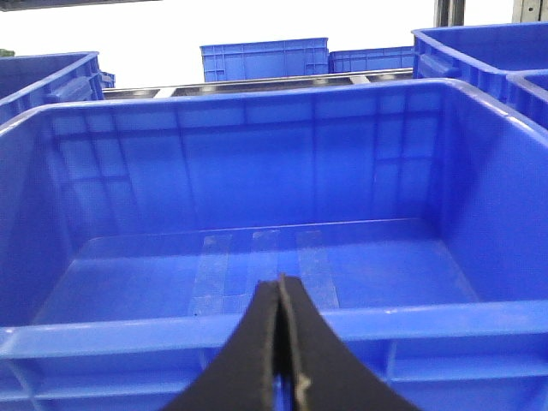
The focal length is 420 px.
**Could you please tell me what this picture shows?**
It shows an open, empty blue plastic bin seen from the front, with a dark, pointed gripper part at the bottom of the view and more blue bins around it.

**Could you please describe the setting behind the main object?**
More containers and some metal rails can be seen against a plain, bright white background.

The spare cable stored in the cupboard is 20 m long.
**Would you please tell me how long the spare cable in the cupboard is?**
20 m

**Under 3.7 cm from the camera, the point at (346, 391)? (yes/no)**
No.

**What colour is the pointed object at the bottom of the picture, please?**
Black or dark grey

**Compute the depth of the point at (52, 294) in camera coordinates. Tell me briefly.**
Roughly 41.3 cm from the viewpoint.

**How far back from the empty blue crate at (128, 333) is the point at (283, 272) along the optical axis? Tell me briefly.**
27.3 cm behind.

